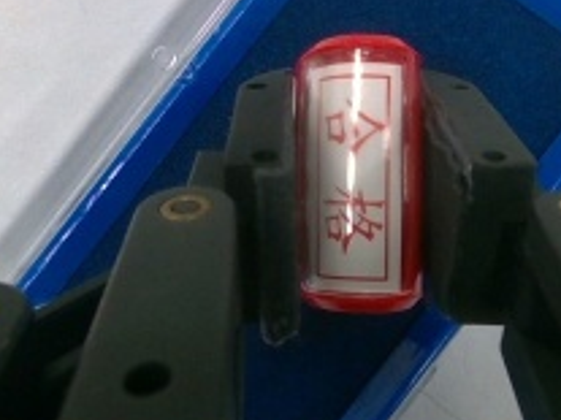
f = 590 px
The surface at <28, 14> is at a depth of 15.3 cm.
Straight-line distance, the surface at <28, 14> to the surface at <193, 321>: 12.3 cm.
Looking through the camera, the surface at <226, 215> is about 8.0 cm away.
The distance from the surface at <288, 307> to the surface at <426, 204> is 3.0 cm.
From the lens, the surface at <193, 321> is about 6.2 cm away.
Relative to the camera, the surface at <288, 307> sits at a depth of 9.1 cm.
